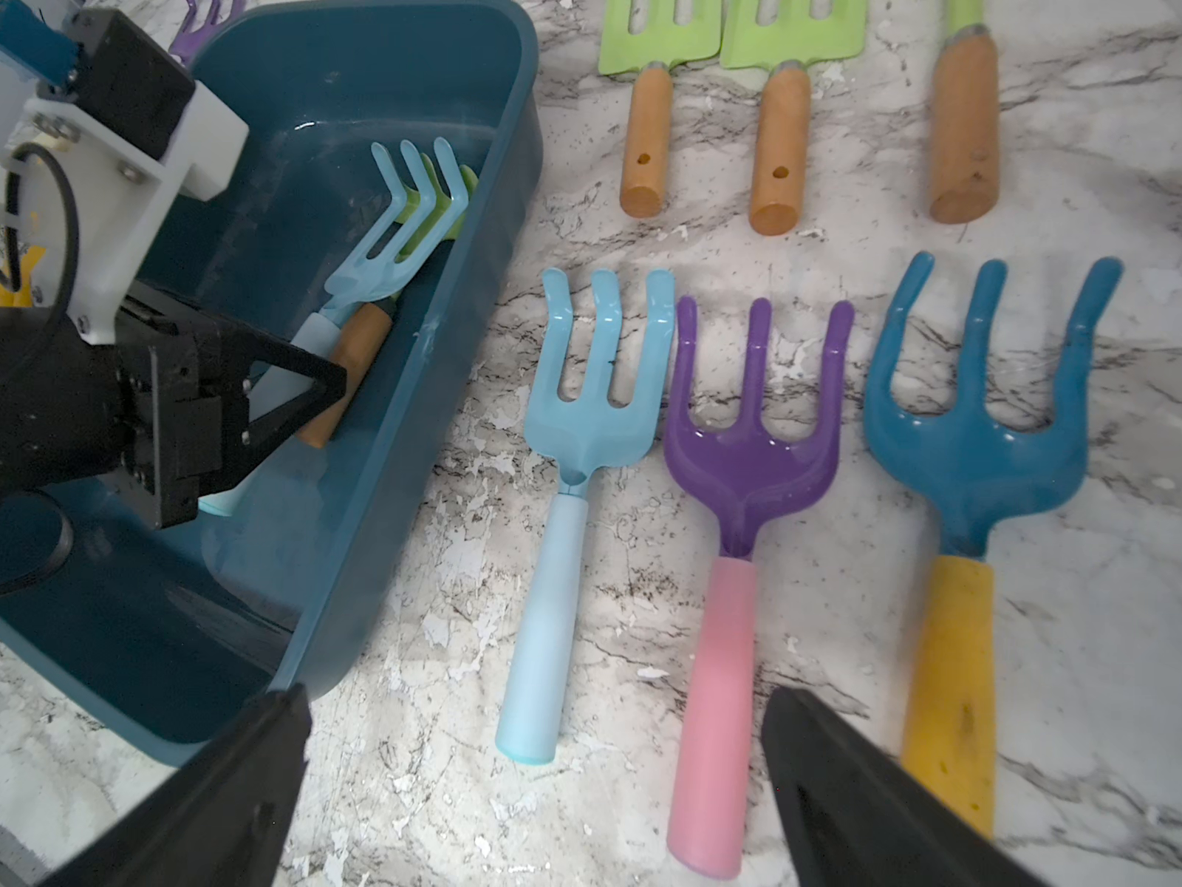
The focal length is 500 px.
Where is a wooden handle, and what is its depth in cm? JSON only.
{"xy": [648, 121], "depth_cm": 25.8}
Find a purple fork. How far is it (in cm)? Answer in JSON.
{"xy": [752, 475], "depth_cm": 21.0}
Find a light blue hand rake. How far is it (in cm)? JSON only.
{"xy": [585, 432], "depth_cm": 23.9}
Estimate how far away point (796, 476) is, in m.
0.206
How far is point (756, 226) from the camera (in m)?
0.238
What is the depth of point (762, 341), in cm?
22.8
